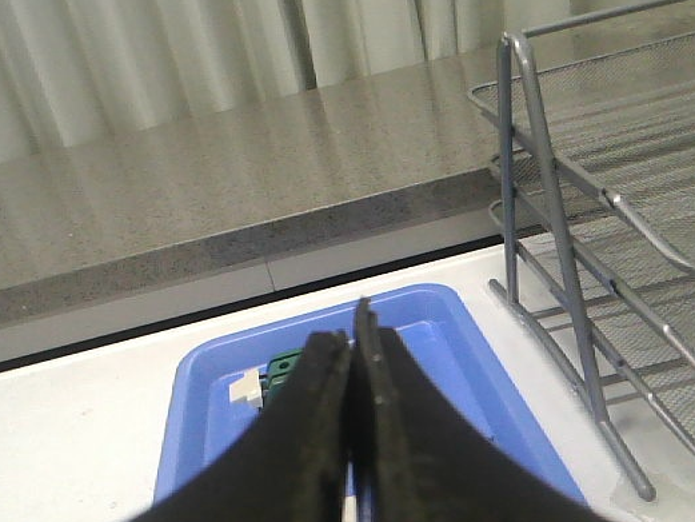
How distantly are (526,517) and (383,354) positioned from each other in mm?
41

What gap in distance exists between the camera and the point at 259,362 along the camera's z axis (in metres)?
0.619

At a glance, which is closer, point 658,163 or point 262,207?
point 658,163

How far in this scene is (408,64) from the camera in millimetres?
1241

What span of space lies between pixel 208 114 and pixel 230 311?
2.074 ft

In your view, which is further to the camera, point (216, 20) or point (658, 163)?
point (216, 20)

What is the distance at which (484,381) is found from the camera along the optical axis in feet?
1.637

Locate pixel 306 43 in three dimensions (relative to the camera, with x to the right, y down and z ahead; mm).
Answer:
(-79, -416, 1231)

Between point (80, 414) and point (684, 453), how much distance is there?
505mm

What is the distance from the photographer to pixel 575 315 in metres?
0.437

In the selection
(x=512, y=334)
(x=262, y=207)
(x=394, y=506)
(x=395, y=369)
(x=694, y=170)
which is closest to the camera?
(x=394, y=506)

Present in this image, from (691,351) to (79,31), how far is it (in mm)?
1179

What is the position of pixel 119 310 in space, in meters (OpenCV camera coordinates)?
(-0.250, 0.054, 0.725)

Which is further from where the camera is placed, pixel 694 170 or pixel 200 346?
pixel 200 346

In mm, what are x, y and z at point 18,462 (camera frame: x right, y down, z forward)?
(-285, 173, 583)

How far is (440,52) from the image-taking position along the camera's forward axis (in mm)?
1242

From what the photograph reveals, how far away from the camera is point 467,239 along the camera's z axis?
2.431 feet

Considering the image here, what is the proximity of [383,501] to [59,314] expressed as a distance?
2.361 ft

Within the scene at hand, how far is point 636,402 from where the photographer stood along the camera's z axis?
0.483m

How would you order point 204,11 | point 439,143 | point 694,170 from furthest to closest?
point 204,11 > point 439,143 > point 694,170

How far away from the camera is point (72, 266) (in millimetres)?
701

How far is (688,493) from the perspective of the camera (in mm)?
408

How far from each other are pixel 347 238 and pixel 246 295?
5.22 inches
